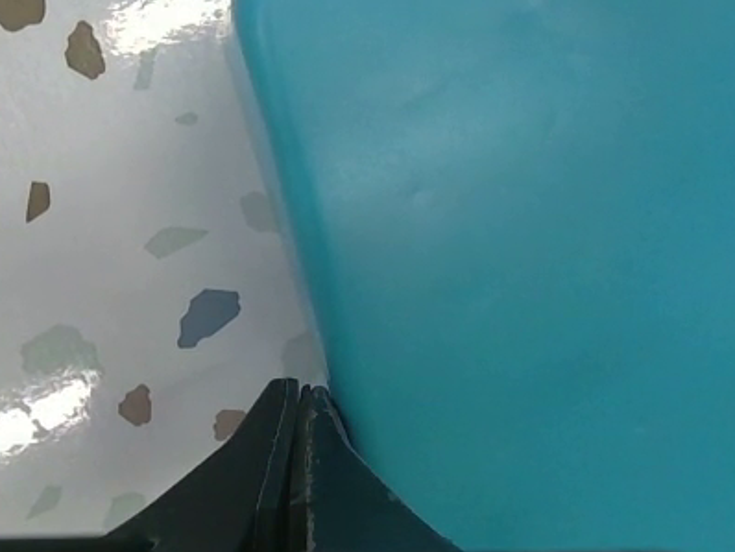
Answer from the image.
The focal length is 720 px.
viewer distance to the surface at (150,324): 18.0 cm.
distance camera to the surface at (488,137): 12.2 cm.
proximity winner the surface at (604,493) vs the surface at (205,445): The surface at (604,493).
